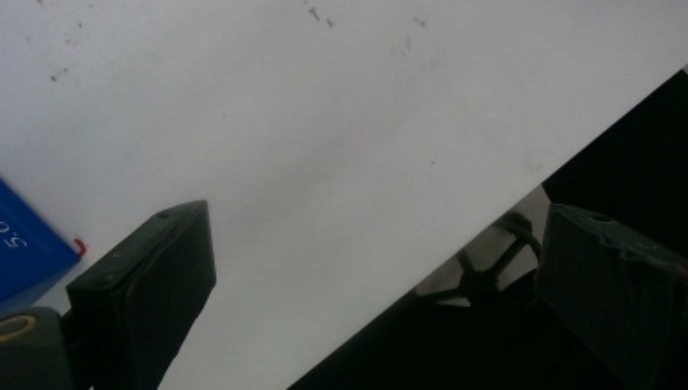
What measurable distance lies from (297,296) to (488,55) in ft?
0.598

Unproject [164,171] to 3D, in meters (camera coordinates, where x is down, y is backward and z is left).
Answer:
(-0.013, -0.213, 0.101)

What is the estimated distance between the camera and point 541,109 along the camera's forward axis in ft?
0.768

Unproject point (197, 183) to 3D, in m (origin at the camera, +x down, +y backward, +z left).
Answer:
(-0.007, -0.216, 0.083)

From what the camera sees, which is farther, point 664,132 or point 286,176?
point 664,132

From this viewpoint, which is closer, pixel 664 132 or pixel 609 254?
pixel 609 254

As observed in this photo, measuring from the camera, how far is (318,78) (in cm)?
21.6

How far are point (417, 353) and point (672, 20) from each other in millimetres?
322

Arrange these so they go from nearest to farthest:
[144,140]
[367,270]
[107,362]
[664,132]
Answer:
[107,362] → [144,140] → [367,270] → [664,132]

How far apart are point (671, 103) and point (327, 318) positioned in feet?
1.177

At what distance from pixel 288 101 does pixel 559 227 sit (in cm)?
16.4

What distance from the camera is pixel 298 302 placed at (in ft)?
0.764

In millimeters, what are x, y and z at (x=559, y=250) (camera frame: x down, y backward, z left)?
(12, -86, -48)

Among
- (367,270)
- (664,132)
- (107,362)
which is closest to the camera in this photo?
(107,362)

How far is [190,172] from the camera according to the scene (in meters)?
0.215

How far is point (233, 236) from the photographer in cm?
22.3

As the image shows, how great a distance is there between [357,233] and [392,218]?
2.3 cm

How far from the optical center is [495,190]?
23.8 cm

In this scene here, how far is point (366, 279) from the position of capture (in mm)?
236

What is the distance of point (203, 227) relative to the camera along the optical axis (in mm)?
91

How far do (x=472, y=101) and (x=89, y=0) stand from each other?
0.217 m

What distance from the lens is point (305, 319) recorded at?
0.770 feet

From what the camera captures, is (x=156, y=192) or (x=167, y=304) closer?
(x=167, y=304)
